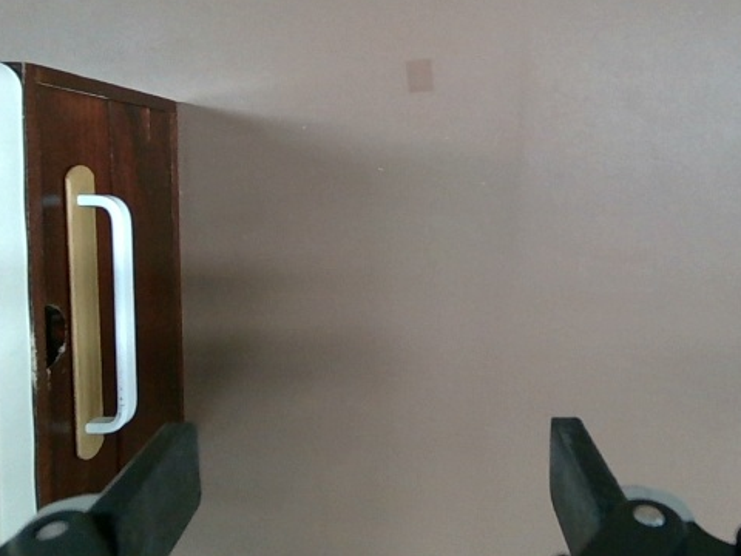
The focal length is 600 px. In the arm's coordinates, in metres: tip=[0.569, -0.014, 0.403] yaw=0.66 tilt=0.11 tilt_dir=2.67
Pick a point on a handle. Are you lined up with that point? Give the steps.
Handle: at (125, 312)
Spot straight below the gripper: (419, 236)
Gap right in the image ≈ -0.201 m
Gap up in the image ≈ -0.035 m
Image right, in the arm's axes = (cos(yaw), sin(yaw)) = (cos(0.66), sin(0.66)) = (0.790, 0.613)
Image up, in the arm's axes = (-sin(yaw), cos(yaw)) = (-0.613, 0.790)
Move = gap right × image right + gap up × image up = -0.201 × (0.790, 0.613) + (-0.035) × (-0.613, 0.790) = (-0.137, -0.151) m
Goal = tip + move = (0.569, -0.014) + (-0.137, -0.151) = (0.432, -0.165) m
Length of the move = √((-0.137)² + (-0.151)²) = 0.204 m
Lined up (within 0.02 m)? 0.204 ≥ 0.02, so no
